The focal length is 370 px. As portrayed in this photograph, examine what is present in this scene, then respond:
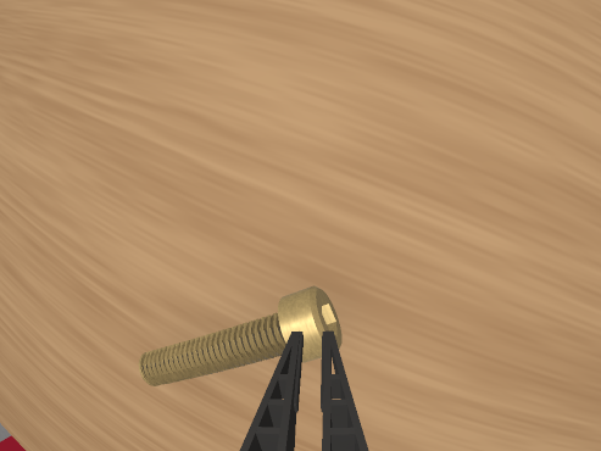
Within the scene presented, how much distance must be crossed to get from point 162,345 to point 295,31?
0.185m

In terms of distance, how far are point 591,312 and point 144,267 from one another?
237 mm

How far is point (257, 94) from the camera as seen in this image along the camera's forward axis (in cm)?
17.4

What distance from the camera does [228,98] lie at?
0.585 feet

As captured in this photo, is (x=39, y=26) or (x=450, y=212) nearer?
(x=450, y=212)

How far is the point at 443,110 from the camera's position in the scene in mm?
153

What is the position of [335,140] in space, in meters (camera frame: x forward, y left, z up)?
(0.167, -0.016, 0.039)

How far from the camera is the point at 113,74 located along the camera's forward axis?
0.197m

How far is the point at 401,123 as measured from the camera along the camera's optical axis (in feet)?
0.520

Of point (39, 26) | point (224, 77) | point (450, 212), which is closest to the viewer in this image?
point (450, 212)

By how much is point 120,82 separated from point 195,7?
63mm

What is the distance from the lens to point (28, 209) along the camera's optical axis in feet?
0.737

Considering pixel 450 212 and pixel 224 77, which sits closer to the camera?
pixel 450 212

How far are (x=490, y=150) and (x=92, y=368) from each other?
27.3cm

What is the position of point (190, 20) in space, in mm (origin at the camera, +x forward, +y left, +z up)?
(182, 64, 113)

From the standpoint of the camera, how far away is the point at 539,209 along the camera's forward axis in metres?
0.145

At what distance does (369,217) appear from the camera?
0.543ft
